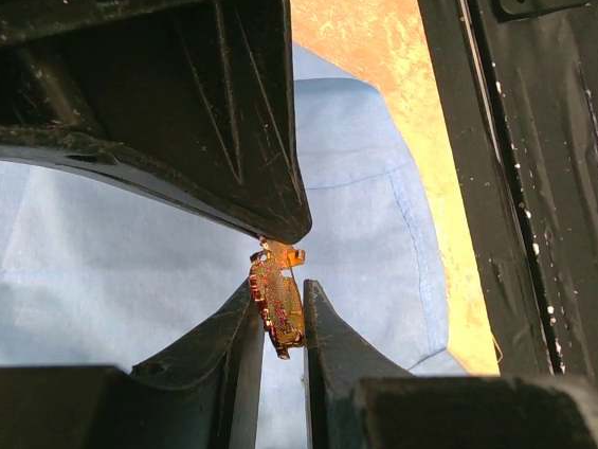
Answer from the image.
(1) Which is nearer in depth, the point at (346, 102) or the point at (215, 43)?
Solution: The point at (215, 43).
(2) Does the gap between the lens and the point at (223, 351) exceed 120 millimetres? Return a boolean.
Solution: False
(3) How far from the point at (346, 102) is the point at (272, 381), in millimeters?
Solution: 185 millimetres.
(4) What's the depth of the point at (272, 381) in this frame, in millimeters?
Solution: 257 millimetres.
(5) does the point at (160, 294) sit closer to the lens than the point at (265, 21) does
Return a boolean.
Solution: False
